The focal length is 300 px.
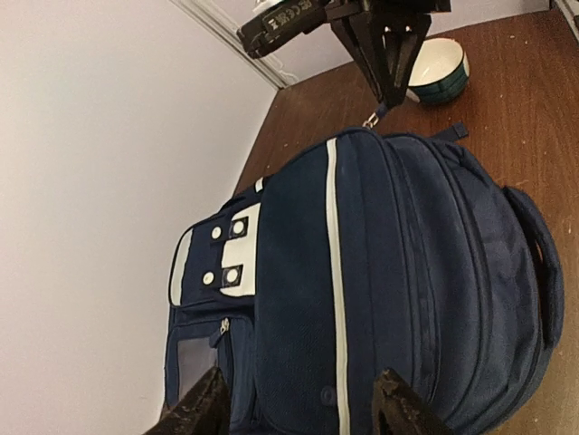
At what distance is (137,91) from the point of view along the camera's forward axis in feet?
1.806

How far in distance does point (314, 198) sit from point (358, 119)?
314 millimetres

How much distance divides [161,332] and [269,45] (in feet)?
1.986

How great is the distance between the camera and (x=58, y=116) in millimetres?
436

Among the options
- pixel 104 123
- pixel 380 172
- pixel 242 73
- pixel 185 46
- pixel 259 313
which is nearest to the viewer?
pixel 380 172

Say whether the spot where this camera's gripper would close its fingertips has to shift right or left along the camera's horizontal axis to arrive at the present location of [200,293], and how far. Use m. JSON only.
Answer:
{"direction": "left", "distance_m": 0.117}

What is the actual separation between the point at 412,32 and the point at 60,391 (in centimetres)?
76.3

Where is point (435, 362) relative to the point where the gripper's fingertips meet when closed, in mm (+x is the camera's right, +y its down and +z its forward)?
(80, 27, 62)

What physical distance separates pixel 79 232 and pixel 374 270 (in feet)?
1.783

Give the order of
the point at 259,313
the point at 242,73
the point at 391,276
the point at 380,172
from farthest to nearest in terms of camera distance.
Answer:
the point at 242,73
the point at 259,313
the point at 380,172
the point at 391,276

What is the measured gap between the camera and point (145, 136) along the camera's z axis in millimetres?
568

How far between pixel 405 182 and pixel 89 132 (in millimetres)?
581

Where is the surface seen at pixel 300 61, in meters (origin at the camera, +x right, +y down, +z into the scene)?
(0.009, -0.441, 0.731)

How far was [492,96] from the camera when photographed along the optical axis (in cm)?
34.3

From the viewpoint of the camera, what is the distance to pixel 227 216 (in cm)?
37.5

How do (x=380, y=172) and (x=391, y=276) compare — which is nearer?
(x=391, y=276)

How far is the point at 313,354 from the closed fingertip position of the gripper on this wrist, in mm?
123

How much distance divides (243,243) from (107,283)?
37.4 centimetres

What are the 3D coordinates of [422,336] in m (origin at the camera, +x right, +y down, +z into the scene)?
(0.074, 0.065, 0.162)

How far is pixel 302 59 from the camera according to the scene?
72.2cm

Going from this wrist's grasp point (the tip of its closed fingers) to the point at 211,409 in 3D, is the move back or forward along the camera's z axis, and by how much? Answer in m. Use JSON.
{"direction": "back", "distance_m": 0.018}

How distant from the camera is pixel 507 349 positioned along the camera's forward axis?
145 millimetres

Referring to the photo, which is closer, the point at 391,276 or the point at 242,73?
the point at 391,276

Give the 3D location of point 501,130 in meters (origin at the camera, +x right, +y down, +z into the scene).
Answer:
(0.262, -0.124, 0.317)

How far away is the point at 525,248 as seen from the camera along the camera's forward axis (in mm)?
170

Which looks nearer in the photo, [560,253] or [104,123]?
[560,253]

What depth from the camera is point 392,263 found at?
0.618 feet
